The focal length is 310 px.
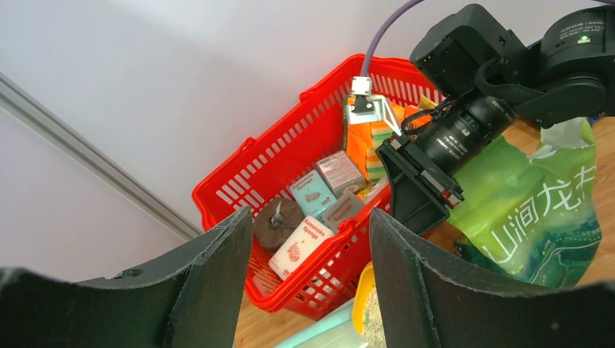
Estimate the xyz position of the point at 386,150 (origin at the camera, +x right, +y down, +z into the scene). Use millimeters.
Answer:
(76, -27, 322)

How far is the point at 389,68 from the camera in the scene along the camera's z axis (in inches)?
23.35

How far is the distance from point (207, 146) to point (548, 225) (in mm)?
613

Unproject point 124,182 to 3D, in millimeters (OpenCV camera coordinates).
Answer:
(-394, 11, 649)

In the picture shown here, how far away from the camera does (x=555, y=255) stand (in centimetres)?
39.0

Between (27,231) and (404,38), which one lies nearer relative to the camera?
(27,231)

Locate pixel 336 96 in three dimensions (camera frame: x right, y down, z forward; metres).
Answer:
(0.049, -0.174, 0.671)

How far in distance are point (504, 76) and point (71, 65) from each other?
2.069ft

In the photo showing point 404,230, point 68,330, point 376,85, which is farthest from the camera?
point 376,85

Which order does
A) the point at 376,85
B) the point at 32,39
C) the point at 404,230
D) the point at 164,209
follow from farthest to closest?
the point at 164,209 → the point at 376,85 → the point at 32,39 → the point at 404,230

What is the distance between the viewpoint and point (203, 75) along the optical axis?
23.38 inches

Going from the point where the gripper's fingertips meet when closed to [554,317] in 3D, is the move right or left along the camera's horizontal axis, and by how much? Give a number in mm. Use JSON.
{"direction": "right", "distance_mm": 33}

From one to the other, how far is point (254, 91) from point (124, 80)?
0.235 meters

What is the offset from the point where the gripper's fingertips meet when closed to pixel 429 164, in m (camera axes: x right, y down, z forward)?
(0.115, -0.029, 0.156)

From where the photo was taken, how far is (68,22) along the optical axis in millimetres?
487

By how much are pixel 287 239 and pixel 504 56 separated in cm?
41.2

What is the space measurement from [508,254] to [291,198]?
0.440 metres

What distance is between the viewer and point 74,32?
1.627 ft

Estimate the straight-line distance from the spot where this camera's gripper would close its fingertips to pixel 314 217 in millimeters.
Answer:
458

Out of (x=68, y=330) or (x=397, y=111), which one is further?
(x=397, y=111)

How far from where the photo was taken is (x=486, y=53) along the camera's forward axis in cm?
26.2

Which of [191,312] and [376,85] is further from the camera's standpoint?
[376,85]

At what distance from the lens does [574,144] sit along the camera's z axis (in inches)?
13.85

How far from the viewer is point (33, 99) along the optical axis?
0.529 meters

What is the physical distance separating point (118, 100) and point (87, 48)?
9.4cm

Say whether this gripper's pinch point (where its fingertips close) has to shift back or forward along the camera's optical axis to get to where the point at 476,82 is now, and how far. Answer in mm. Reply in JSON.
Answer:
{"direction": "forward", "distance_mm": 126}

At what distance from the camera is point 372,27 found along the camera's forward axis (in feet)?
2.097
